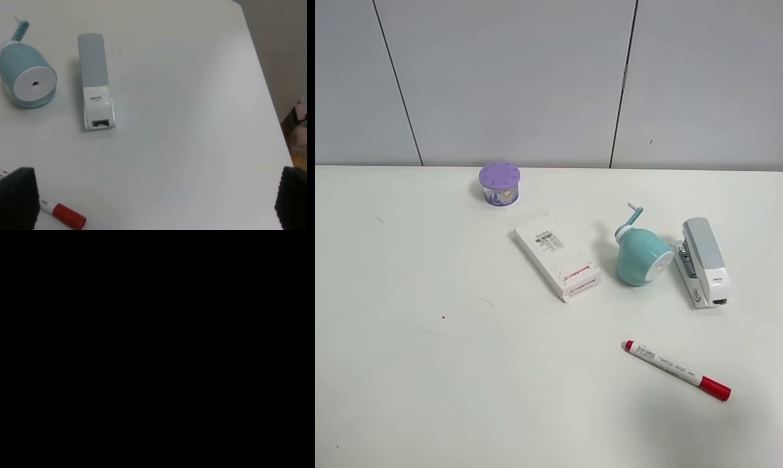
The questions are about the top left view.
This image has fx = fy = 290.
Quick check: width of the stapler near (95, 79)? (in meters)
~0.035 meters.
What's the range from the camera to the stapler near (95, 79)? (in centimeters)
~40.1 centimeters.
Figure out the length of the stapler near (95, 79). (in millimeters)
~142 millimeters.
